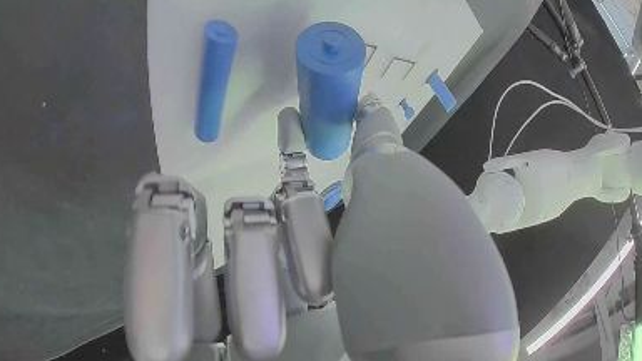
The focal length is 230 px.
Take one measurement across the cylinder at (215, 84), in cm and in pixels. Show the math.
Physical size: about 4.8 cm
Endpoints: (210, 140), (222, 22)
Apparent size = sqrt((222 - 210)^2 + (140 - 22)^2) = 119 px
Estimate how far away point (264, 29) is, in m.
0.099
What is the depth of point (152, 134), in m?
0.098
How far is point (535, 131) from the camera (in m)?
0.556
